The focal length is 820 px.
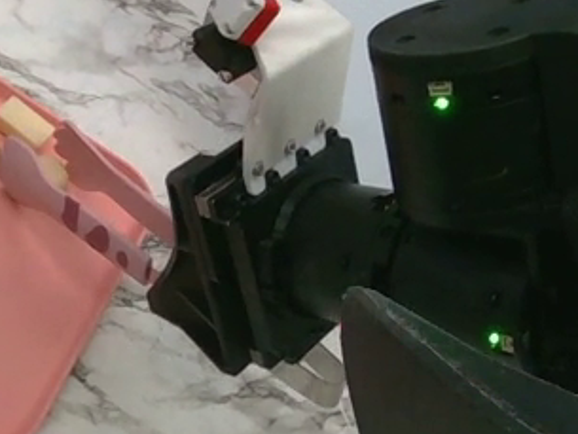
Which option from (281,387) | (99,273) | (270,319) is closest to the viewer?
(270,319)

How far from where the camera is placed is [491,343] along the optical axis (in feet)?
0.909

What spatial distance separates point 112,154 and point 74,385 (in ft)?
0.526

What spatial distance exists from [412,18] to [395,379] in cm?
17.7

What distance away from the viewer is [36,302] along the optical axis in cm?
45.0

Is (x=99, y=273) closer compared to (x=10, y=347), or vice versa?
(x=10, y=347)

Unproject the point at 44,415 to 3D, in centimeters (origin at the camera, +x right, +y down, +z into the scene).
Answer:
(-12.6, 10.3, 40.9)

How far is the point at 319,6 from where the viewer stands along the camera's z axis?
32.4 cm

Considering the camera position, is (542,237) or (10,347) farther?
(10,347)

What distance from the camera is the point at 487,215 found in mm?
267

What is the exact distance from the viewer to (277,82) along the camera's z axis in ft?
1.008

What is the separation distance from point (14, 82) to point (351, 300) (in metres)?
0.439

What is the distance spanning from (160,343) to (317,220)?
197 millimetres

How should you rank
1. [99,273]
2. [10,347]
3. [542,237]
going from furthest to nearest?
[99,273]
[10,347]
[542,237]

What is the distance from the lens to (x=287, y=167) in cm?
34.0

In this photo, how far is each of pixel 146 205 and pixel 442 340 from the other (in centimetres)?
37.0

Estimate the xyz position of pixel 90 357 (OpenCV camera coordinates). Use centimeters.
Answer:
(-11.3, 7.9, 45.4)

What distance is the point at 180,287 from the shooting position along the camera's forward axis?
392mm

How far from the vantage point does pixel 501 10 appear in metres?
0.262

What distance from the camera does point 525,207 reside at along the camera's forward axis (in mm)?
264

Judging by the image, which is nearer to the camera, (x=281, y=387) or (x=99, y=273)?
(x=99, y=273)

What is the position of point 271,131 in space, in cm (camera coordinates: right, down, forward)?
(-0.8, -3.3, 32.2)
